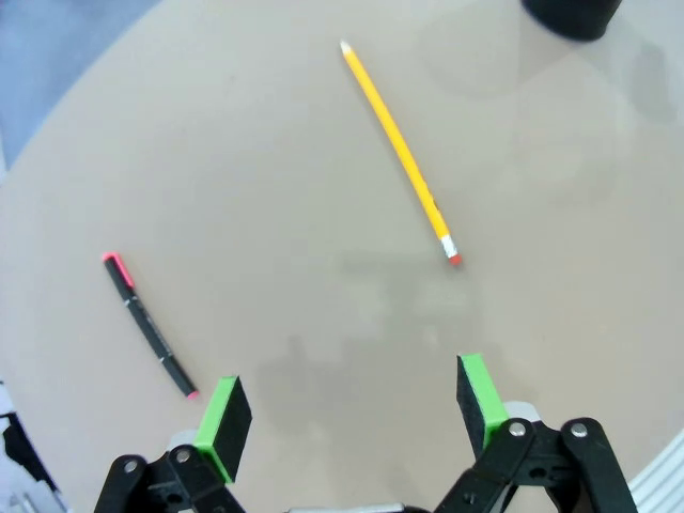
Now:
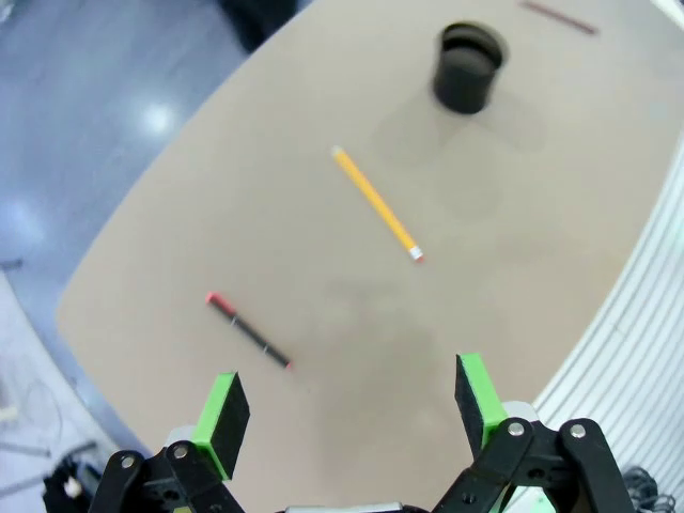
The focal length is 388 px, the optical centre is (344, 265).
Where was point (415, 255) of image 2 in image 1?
[448, 250]
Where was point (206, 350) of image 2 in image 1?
[94, 335]
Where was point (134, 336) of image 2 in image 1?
[26, 291]
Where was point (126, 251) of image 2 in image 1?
[39, 175]
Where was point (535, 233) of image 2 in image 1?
[655, 258]
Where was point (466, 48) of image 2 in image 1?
out of view
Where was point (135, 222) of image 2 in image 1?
[56, 137]
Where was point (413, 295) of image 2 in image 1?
[427, 326]
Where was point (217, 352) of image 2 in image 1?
[106, 342]
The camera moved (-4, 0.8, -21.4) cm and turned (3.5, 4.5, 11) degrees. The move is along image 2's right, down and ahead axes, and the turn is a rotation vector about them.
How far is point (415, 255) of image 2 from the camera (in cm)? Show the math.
In image 1: (448, 250)
Lens distortion: small
Corrected for the turn = (448, 250) rotated by (-3.5, -4.5, -11) degrees = (414, 257)
Shift in y = 257 − 255 = 2 px, too small to triangulate
Depth by eye ≈ 45.5 cm
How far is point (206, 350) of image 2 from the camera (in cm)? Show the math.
In image 1: (94, 335)
Lens distortion: too large to triangulate
Depth by eye ≈ 47.1 cm
